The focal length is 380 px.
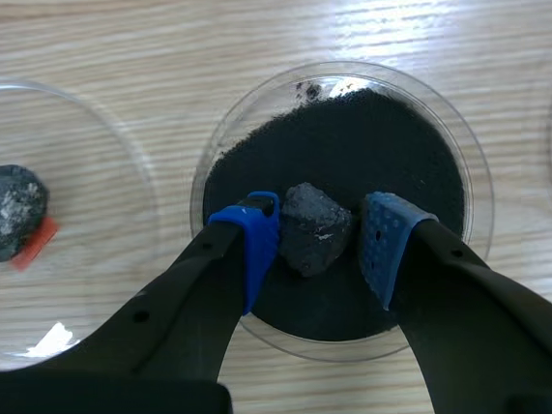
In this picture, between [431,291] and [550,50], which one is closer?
[431,291]

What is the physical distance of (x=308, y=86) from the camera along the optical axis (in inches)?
5.09

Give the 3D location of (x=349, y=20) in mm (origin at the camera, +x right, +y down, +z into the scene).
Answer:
(25, -64, 129)

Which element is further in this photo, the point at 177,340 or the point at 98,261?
the point at 98,261

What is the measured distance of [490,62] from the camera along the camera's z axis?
0.423 feet

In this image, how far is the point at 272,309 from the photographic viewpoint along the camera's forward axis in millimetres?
132

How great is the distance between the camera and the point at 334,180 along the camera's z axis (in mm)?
130

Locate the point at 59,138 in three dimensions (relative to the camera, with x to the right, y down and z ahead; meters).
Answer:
(-0.076, -0.024, 0.132)

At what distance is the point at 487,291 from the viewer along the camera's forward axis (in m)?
0.081

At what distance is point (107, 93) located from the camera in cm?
13.1

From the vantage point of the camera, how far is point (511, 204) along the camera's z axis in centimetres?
13.2

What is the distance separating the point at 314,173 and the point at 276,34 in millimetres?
49

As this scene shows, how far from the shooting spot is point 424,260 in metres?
0.104

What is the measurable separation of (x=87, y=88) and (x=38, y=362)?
0.100 m

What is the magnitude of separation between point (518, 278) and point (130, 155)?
0.470ft

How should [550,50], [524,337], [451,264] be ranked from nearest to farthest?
[524,337] < [451,264] < [550,50]

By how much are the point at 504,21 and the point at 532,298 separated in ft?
0.326
